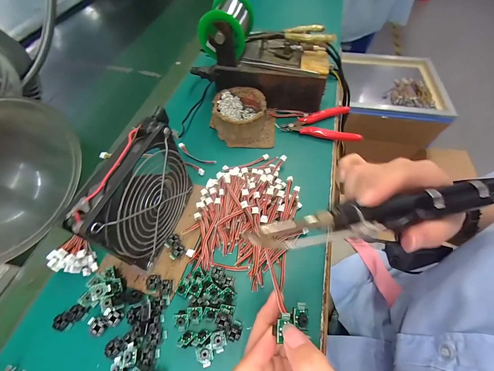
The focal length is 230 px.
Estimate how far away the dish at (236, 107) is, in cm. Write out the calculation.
Opposite edges: (213, 107), (266, 106)
Real size parallel to the image plane ≈ 8.7 cm
Size in the image = √((266 - 213)² + (107 - 106)²) = 53 px
Depth = focal length · real size / size in the image = 230 · 8.7 / 53 = 37.8 cm
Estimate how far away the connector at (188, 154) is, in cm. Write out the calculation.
Opposite edges: (178, 143), (215, 163)
Real size parallel to the image plane ≈ 6.4 cm
Size in the image = √((215 - 178)² + (163 - 143)²) = 42 px
Depth = focal length · real size / size in the image = 230 · 6.4 / 42 = 35.0 cm
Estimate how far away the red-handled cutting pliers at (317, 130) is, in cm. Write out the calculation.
Opposite edges: (276, 125), (362, 138)
Real size parallel to the image plane ≈ 14.2 cm
Size in the image = √((362 - 276)² + (138 - 125)²) = 87 px
Depth = focal length · real size / size in the image = 230 · 14.2 / 87 = 37.5 cm
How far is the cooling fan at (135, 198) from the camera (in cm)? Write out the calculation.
Opposite edges: (165, 110), (82, 238)
Real size parallel to the image plane ≈ 16.0 cm
Size in the image = √((165 - 82)² + (238 - 110)²) = 153 px
Depth = focal length · real size / size in the image = 230 · 16.0 / 153 = 24.1 cm
